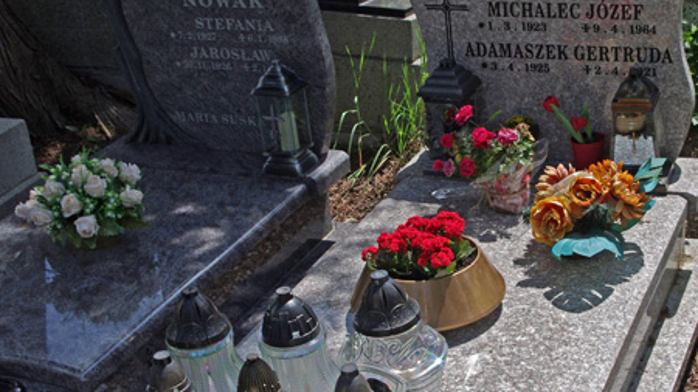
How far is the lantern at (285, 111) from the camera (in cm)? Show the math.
Edge pixels: (275, 59), (292, 177)
Physical span ≈ 31.4 cm
Span in the image = √((292 − 275)² + (177 − 59)²) = 119 px
Focal length ≈ 1160 px
Distance from the camera = focal length × physical span ÷ span in the image = 1160 × 31.4 ÷ 119 = 306.1 cm
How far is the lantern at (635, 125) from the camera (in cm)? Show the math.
Edge pixels: (635, 66), (635, 171)
Physical span ≈ 27.9 cm
Span in the image = 171 − 66 = 105 px
Distance from the camera = focal length × physical span ÷ span in the image = 1160 × 27.9 ÷ 105 = 308.2 cm
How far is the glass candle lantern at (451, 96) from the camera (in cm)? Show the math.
Edge pixels: (478, 76), (430, 154)
Physical span ≈ 22.8 cm
Span in the image = √((478 − 430)² + (154 − 76)²) = 92 px
Distance from the camera = focal length × physical span ÷ span in the image = 1160 × 22.8 ÷ 92 = 287.5 cm
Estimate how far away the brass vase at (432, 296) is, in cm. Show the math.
Edge pixels: (352, 311), (502, 276)
Physical span ≈ 33.9 cm
Span in the image = √((502 − 352)² + (311 − 276)²) = 154 px
Distance from the camera = focal length × physical span ÷ span in the image = 1160 × 33.9 ÷ 154 = 255.4 cm
